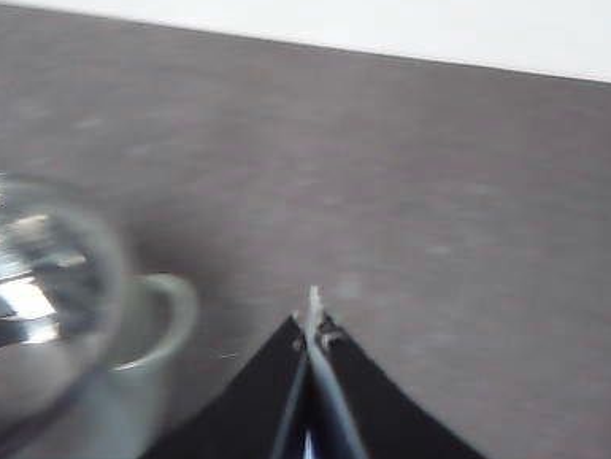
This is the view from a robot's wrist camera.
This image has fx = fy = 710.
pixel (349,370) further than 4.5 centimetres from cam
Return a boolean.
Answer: true
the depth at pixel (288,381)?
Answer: 10.1 centimetres
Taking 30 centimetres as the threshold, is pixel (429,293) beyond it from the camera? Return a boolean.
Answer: true
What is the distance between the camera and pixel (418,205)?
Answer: 66.0 centimetres
